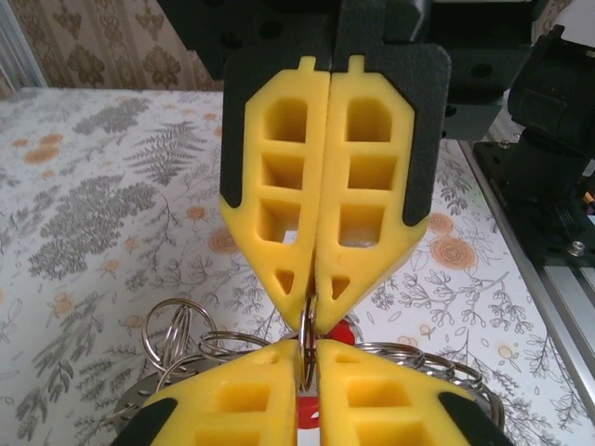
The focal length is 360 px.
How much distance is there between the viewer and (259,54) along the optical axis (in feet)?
0.278

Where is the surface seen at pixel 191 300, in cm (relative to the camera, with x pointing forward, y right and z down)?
(26.5, -8.0, 5.6)

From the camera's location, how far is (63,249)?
1.081 ft

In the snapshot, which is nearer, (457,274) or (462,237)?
(457,274)

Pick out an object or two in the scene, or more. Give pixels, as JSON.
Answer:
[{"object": "keyring", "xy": [308, 327]}]

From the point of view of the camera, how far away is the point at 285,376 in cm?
7.2

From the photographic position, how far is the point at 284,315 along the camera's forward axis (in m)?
0.089

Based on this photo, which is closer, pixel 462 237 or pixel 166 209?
pixel 462 237

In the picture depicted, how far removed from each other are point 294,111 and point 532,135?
34.0cm

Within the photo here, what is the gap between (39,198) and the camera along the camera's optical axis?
1.274 ft

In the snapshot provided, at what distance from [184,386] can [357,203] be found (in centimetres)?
5.3

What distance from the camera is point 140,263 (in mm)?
317

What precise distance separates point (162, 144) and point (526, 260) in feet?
1.425

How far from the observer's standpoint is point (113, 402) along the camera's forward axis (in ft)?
0.745

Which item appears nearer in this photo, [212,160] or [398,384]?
[398,384]

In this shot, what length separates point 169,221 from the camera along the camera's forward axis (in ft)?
1.173

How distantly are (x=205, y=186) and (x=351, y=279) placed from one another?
0.343 m

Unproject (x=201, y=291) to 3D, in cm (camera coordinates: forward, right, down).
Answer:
(29.3, -8.1, 5.5)
